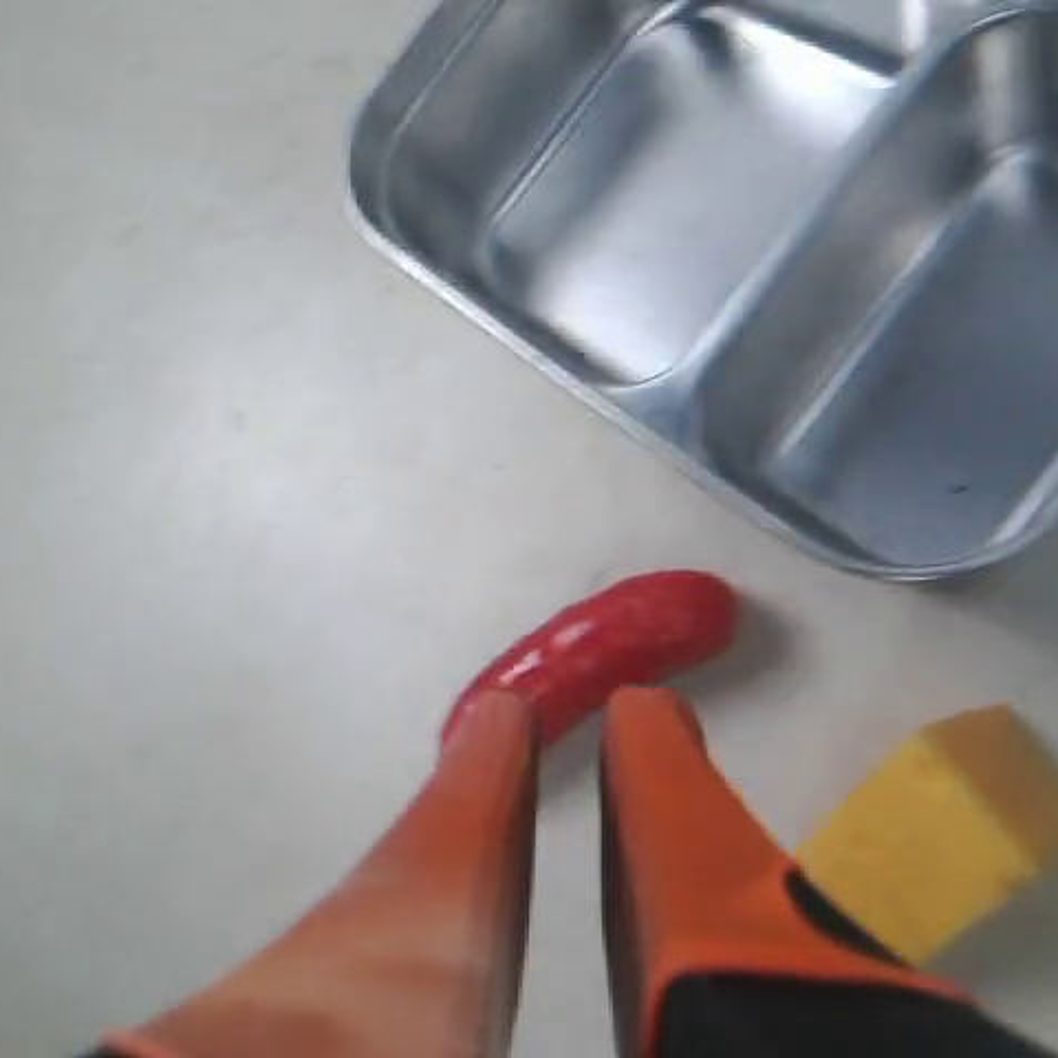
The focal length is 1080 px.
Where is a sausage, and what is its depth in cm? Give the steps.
Position in the image: (618, 635)
Endpoints: (560, 611), (605, 694)
Apparent size = √((605 - 560)² + (694 - 611)²) = 94 px
Physical size ≈ 2.5 cm
Distance = focal length · physical size / apparent size = 1080 · 2.5 / 94 = 28.7 cm
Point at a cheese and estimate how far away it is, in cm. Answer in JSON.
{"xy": [940, 834], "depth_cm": 22.5}
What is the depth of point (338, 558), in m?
0.350
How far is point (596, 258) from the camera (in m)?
0.346
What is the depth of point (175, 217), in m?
0.428
